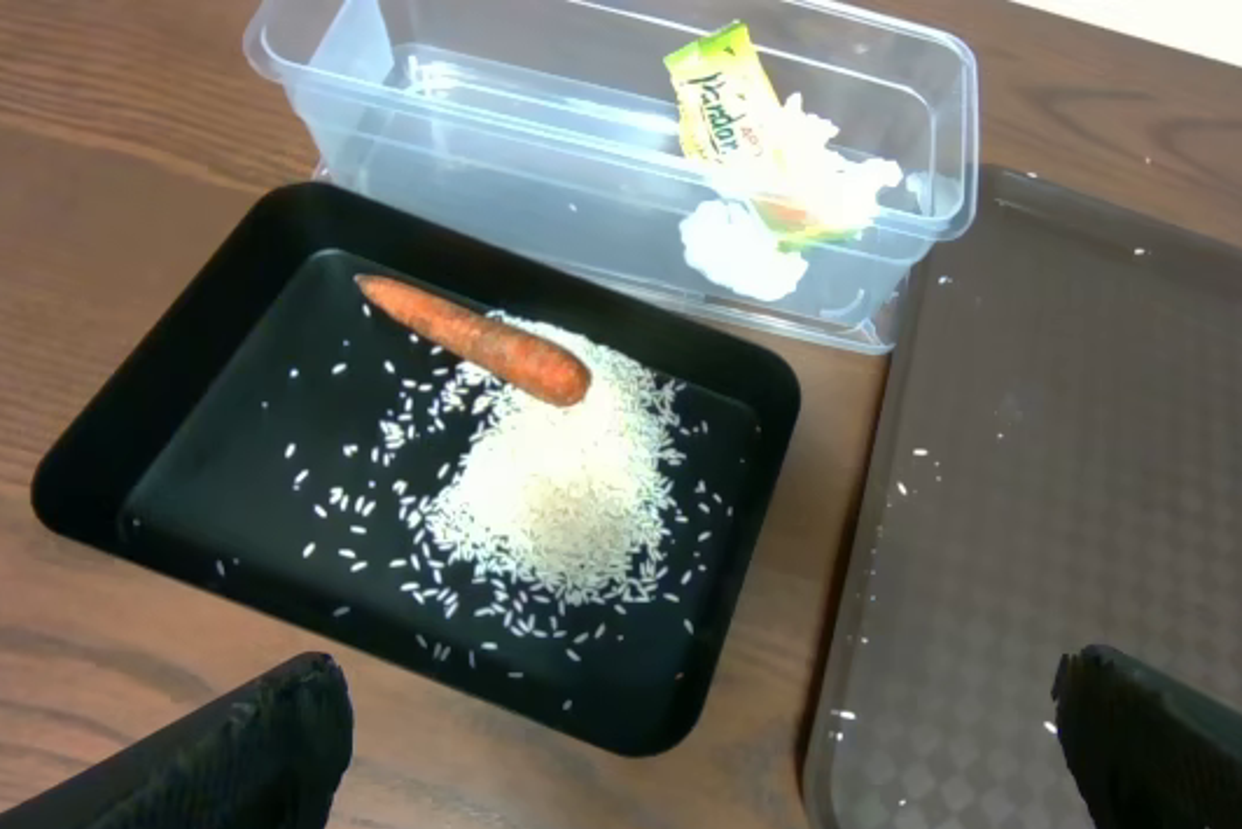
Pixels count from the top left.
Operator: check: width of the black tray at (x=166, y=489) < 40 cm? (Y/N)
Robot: Y
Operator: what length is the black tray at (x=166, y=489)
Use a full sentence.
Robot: In the real world, the longest dimension of the black tray at (x=166, y=489) is about 27.5 cm.
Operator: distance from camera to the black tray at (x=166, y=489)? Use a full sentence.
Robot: The photo places the black tray at (x=166, y=489) at a depth of 32.8 cm.
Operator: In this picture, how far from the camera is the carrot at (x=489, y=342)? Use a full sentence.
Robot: The z-distance from the camera to the carrot at (x=489, y=342) is 35.5 cm.
